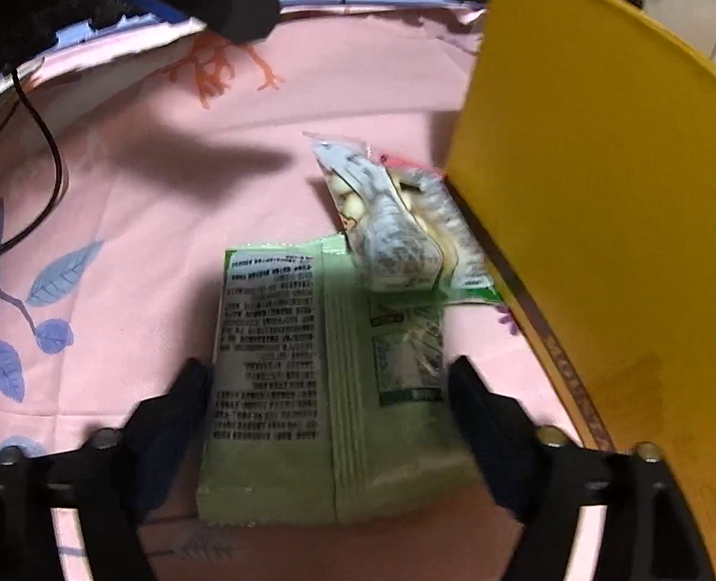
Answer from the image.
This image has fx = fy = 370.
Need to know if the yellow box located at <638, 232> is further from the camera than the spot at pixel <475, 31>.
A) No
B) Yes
A) No

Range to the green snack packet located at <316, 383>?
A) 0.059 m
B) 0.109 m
B) 0.109 m

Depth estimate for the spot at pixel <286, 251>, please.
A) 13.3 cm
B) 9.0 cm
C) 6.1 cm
A) 13.3 cm

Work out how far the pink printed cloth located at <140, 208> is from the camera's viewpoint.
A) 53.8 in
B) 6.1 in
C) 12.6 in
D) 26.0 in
B) 6.1 in

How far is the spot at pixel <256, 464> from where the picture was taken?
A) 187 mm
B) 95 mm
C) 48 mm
B) 95 mm

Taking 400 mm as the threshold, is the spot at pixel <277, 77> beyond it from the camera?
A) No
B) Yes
A) No

